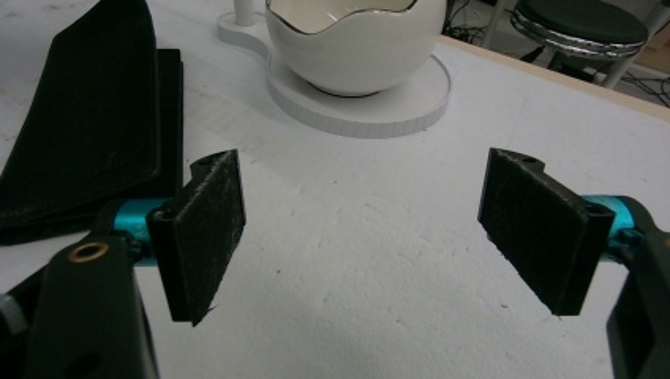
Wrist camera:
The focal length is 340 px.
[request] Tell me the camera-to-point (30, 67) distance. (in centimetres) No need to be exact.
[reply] 30cm.
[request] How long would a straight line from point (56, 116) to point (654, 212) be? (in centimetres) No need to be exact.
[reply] 42cm.
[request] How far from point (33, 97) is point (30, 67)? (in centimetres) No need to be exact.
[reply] 7cm.
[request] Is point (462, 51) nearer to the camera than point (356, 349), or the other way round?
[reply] Point (356, 349).
